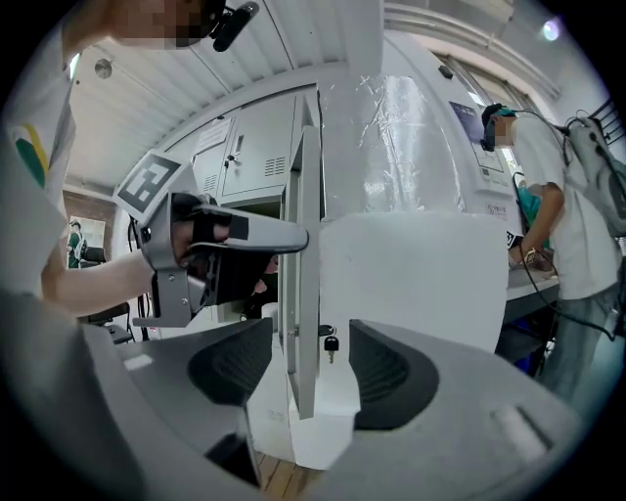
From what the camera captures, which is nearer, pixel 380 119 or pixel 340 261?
pixel 340 261

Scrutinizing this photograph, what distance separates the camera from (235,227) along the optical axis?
0.107 meters

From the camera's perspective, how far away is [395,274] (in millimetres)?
279

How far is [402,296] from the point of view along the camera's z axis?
27.2 centimetres

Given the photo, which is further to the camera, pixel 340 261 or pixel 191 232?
pixel 340 261

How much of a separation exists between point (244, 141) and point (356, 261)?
1.928 ft

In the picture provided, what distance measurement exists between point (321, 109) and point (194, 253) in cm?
63.1

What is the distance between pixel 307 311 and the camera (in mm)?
139

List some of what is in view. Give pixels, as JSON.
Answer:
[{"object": "small dark key", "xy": [332, 344]}]

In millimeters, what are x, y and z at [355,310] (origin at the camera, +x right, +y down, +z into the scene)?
(97, 137, 293)

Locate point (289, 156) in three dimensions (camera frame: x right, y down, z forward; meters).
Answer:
(-0.065, -0.283, 0.418)

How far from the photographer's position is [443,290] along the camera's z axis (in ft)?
0.819

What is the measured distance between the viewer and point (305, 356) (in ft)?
0.433

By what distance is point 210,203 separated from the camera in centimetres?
14.4

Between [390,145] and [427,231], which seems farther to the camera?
[390,145]

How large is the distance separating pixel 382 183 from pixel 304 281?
37.5 centimetres

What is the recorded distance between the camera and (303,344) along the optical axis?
0.133 metres

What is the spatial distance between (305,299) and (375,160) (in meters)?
0.434
